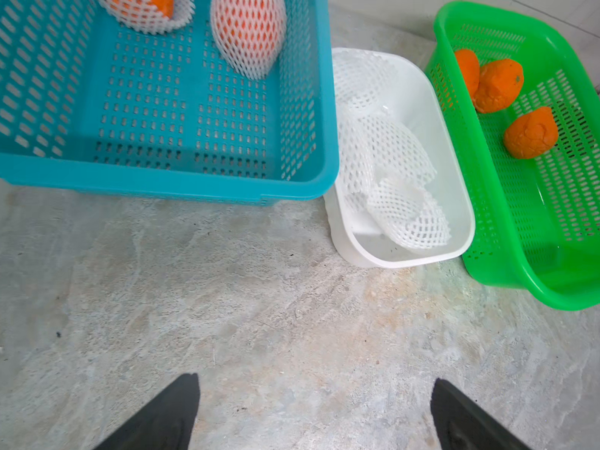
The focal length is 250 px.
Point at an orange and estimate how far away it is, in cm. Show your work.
Location: (530, 134)
Opposite edges: (522, 115), (540, 154)
Size in the image = √((540 - 522)² + (154 - 115)²) = 43 px
Actual size ≈ 6.1 cm
Distance from the camera = focal length × actual size / size in the image = 250 × 6.1 / 43 = 35.5 cm
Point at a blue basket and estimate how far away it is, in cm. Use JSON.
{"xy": [145, 118], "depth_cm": 26.5}
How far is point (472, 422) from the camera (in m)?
0.070
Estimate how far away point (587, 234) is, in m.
0.373
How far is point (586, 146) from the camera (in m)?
0.371
